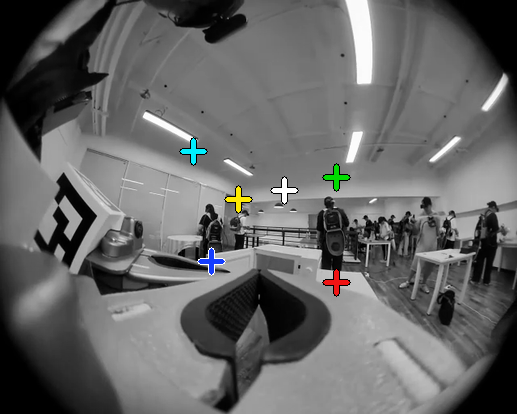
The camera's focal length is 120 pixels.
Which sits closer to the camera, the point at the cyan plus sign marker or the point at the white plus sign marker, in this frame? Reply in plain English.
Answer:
Looks like the point at the cyan plus sign marker.
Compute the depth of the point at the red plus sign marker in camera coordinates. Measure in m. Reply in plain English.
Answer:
That's 0.77 m.
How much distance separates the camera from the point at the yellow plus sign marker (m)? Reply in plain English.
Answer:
I'd estimate 5.42 m.
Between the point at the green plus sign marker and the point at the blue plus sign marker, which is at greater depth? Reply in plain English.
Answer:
I think the point at the green plus sign marker.
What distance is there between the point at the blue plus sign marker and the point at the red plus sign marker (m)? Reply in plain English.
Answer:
Looks like 0.91 m.
